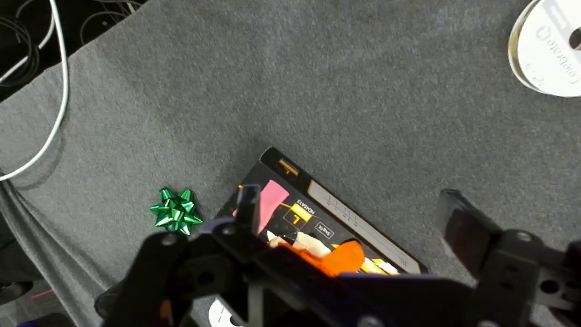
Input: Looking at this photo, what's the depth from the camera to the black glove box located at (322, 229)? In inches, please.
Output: 13.9 in.
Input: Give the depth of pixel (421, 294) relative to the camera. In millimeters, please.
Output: I'd estimate 90 mm.
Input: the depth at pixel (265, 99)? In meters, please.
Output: Looks like 0.381 m.
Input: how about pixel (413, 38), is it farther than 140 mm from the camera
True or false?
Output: true
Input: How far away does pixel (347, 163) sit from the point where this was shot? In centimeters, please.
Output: The depth is 38.5 cm.
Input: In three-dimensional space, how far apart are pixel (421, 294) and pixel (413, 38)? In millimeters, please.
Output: Approximately 304 mm.
